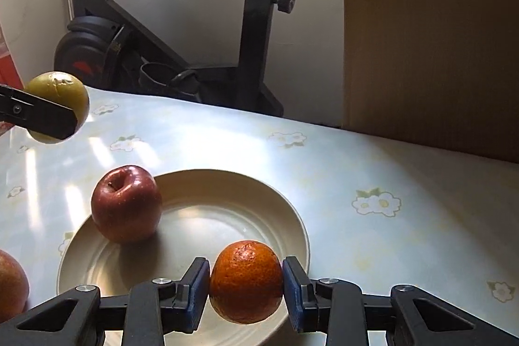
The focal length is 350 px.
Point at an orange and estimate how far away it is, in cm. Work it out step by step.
Position in the image: (246, 281)
Endpoints: (245, 240), (245, 324)
Apparent span = 324 − 240 = 84 px
Real span ≈ 3.3 cm
Distance from the camera = focal length × real span / apparent span = 350 × 3.3 / 84 = 13.8 cm
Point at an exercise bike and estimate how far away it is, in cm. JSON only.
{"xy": [255, 29], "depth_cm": 73.8}
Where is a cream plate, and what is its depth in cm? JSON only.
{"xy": [299, 227], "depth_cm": 26.0}
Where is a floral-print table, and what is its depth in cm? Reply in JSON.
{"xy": [449, 213], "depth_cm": 28.4}
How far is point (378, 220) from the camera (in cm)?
29.2
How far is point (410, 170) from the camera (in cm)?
33.9
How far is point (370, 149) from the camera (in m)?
0.374
